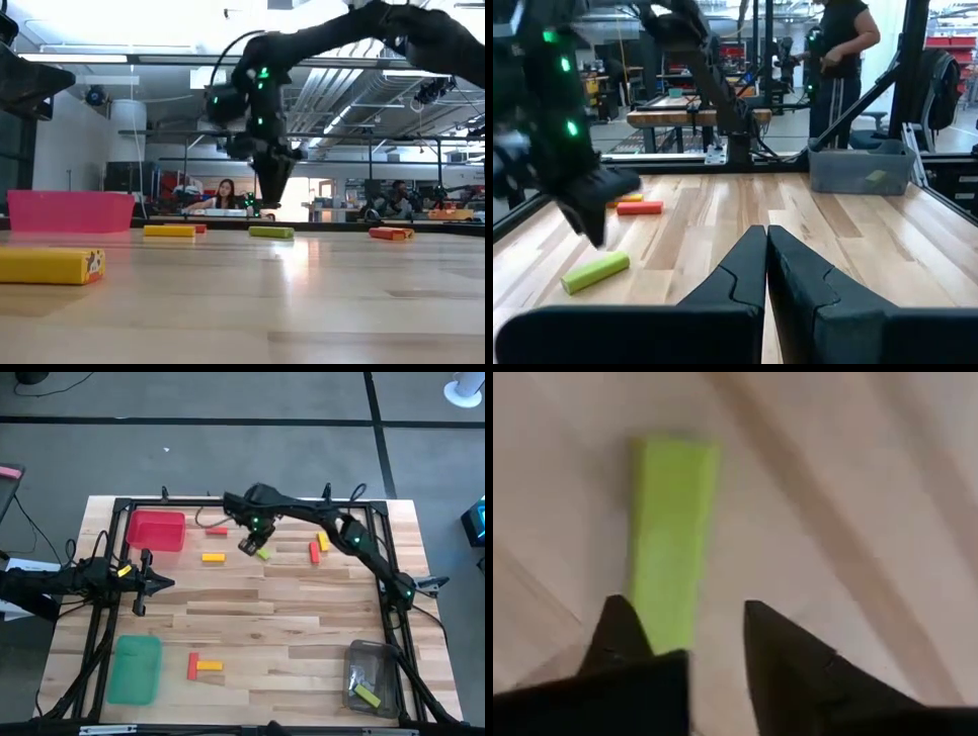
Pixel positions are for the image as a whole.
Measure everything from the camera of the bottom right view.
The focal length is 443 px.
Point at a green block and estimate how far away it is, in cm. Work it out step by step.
Position in the image: (669, 513)
Endpoints: (628, 542), (705, 544)
Span in the image = √((705 - 628)² + (544 - 542)²) = 77 px
Physical span ≈ 2.8 cm
Distance = focal length · physical span / span in the image = 443 · 2.8 / 77 = 16.1 cm
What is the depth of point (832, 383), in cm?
14.5
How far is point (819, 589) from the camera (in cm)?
17.6
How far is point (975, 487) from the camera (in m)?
0.165
